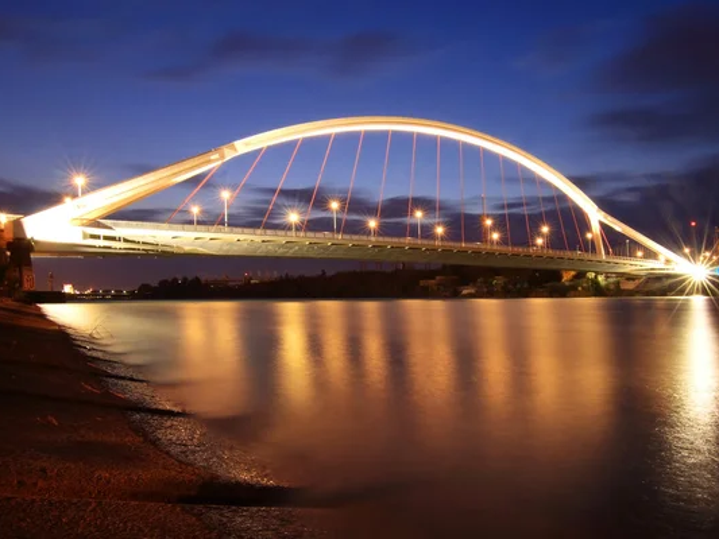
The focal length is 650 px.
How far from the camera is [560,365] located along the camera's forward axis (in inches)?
632

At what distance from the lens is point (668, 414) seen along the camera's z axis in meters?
9.33

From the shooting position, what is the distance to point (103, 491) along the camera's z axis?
4.34m

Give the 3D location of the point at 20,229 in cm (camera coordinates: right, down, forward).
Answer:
(-2357, -277, 4524)

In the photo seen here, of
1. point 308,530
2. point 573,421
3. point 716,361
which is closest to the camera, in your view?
point 308,530

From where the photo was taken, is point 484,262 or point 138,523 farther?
point 484,262

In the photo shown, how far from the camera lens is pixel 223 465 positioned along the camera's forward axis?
240 inches

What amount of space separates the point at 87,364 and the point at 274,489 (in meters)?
8.41

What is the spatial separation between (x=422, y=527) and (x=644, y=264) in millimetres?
80612

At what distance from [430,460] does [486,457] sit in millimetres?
612

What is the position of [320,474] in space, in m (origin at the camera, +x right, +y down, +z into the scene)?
(-0.37, 1.94, 6.11)

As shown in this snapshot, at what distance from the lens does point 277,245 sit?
174 ft

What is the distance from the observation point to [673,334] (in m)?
26.3

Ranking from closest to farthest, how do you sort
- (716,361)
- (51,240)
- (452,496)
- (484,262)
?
(452,496) → (716,361) → (51,240) → (484,262)

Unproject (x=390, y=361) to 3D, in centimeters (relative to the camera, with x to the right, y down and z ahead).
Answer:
(83, 246, 1721)

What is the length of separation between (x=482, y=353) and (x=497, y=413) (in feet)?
32.3

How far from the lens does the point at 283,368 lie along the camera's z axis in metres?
15.5

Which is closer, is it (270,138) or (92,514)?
(92,514)

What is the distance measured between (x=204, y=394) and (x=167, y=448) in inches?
189

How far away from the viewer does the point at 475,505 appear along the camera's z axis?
5263 mm

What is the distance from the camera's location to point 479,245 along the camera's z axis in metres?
59.9

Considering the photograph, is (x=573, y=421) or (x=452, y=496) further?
(x=573, y=421)

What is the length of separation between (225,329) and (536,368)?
19.5 m
